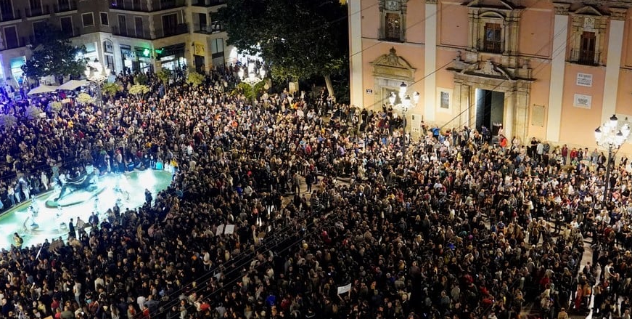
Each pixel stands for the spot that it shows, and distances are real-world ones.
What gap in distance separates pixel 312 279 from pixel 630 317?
27.0 feet

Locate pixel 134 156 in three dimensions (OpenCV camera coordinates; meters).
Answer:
(-8.18, -0.13, 33.89)

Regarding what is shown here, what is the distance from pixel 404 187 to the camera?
2779cm

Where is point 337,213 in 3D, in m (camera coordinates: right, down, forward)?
(0.74, 1.85, 25.63)

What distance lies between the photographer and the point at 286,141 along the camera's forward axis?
33190mm

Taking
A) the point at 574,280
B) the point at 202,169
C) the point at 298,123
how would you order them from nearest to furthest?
1. the point at 574,280
2. the point at 202,169
3. the point at 298,123

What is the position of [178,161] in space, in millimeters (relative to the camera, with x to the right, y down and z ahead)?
(-5938, 93, 32423)

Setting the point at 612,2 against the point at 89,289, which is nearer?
the point at 89,289

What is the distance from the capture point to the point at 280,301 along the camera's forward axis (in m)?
20.0

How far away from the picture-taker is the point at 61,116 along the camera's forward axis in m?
39.0

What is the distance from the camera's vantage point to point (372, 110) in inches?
1562

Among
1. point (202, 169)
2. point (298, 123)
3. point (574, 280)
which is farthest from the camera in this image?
point (298, 123)

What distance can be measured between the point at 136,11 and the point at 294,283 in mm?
36650

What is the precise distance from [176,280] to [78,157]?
1464cm

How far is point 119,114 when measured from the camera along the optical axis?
39127 millimetres

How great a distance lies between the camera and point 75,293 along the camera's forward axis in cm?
2122

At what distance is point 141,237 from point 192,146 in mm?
10509

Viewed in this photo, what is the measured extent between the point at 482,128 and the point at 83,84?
2148cm

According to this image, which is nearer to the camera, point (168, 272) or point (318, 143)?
point (168, 272)

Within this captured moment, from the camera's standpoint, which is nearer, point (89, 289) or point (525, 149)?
point (89, 289)

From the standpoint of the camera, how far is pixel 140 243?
23356 mm

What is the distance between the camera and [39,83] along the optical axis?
168 ft

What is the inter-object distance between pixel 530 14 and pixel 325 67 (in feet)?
39.4
